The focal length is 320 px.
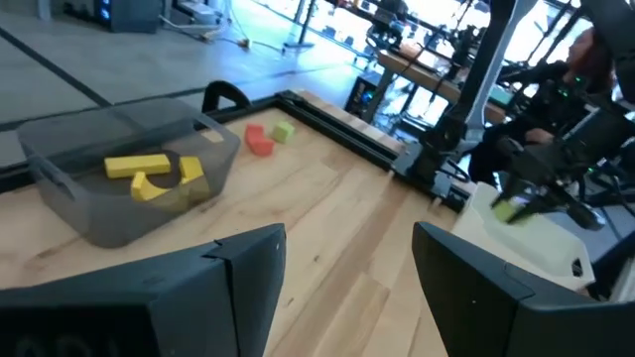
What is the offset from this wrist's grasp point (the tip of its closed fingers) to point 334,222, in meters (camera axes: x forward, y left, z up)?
(0.384, -0.012, -0.043)

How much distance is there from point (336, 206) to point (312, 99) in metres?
0.43

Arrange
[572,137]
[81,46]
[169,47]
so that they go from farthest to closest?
[169,47], [81,46], [572,137]

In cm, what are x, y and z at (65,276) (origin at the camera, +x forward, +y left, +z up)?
(29.5, 23.6, -8.7)

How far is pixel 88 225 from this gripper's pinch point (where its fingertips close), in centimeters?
31.1

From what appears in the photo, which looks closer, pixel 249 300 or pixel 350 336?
pixel 249 300

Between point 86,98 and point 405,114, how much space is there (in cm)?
251.8

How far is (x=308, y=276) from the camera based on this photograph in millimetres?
394

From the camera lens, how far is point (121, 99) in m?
2.14

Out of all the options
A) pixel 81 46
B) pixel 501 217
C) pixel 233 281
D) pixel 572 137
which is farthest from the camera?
pixel 81 46

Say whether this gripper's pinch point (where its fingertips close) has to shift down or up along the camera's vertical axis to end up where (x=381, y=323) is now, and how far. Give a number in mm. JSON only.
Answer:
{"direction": "down", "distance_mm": 147}

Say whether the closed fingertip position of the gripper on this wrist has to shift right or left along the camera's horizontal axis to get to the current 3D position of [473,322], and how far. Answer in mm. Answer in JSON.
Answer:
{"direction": "right", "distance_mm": 24}

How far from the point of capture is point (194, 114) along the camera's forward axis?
460 millimetres

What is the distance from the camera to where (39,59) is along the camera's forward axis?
218.7 centimetres

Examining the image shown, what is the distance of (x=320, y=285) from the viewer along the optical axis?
390 mm

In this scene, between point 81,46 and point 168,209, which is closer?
point 168,209

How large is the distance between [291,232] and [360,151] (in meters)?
0.32

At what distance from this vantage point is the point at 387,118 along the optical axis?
9.504 ft

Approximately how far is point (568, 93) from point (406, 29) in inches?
82.62

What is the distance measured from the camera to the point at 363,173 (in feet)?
2.13

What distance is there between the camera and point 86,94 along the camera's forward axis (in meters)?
2.05

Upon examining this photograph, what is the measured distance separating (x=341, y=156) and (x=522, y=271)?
24.05 inches

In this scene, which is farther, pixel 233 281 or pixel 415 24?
pixel 415 24

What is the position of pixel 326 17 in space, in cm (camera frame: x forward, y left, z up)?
(491.1, -9.6, 252.9)

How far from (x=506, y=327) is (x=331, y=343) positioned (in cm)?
30.8

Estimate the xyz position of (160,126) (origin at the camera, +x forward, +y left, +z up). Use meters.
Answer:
(0.466, 0.234, 0.081)

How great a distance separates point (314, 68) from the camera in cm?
425.4
